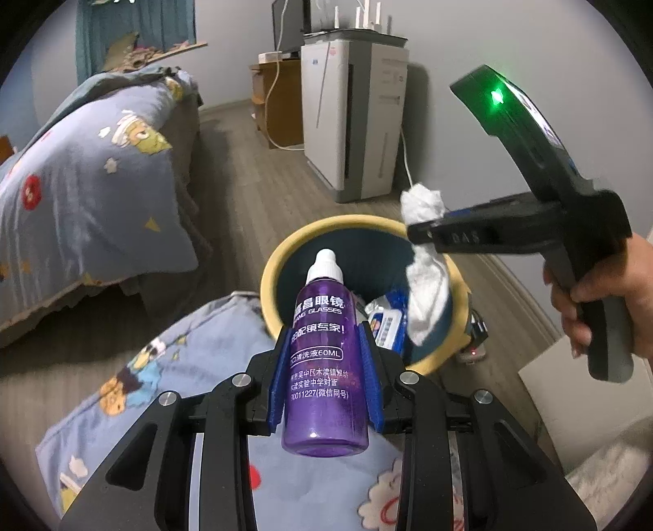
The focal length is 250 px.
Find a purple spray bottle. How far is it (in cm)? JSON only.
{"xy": [325, 400], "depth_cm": 7.7}
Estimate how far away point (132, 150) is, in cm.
28.9
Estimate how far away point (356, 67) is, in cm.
52.6
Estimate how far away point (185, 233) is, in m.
0.421
